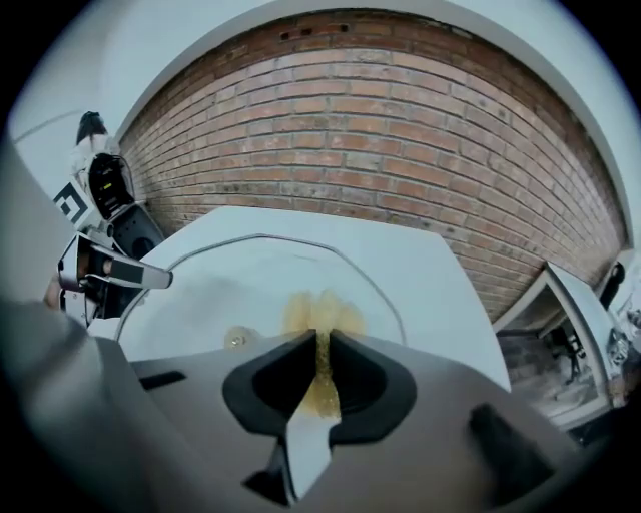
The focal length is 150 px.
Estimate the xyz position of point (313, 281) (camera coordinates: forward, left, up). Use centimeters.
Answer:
(26.7, 1.5, -4.4)

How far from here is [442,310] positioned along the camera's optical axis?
0.215 metres

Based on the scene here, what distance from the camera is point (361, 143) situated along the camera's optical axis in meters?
0.410

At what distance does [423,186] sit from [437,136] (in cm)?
17.1

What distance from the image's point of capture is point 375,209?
1.732 ft

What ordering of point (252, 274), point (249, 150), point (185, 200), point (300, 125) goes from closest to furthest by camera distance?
point (252, 274)
point (300, 125)
point (249, 150)
point (185, 200)

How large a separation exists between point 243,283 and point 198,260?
0.502ft

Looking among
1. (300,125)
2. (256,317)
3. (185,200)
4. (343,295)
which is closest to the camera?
(256,317)

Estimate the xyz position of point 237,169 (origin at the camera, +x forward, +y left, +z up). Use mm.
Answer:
(561, 369, 380)

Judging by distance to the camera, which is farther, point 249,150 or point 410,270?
point 249,150

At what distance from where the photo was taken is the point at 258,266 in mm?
293

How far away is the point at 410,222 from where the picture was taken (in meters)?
0.519

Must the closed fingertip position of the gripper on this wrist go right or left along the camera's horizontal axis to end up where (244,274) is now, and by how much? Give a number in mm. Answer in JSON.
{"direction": "left", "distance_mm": 142}

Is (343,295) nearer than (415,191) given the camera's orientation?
Yes

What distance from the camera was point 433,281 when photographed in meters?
0.266

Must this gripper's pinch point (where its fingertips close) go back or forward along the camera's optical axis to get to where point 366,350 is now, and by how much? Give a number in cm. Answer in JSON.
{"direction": "back", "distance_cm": 3.0}

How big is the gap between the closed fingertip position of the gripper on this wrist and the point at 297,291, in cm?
14.7

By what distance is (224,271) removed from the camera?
0.276 metres

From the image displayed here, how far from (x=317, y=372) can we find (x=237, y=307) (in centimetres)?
17.8

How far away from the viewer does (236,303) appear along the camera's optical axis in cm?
22.4

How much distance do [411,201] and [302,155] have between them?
16.36 inches

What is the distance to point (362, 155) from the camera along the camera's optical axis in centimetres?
43.1

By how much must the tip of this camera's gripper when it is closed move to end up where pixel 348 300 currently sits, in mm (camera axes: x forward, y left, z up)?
(130, -49, -17)

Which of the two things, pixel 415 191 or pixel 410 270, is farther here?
pixel 415 191

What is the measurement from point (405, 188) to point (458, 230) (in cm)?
28.5

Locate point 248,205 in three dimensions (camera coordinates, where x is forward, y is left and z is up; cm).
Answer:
(65.8, 34.7, 24.0)

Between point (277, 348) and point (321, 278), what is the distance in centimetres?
19.8
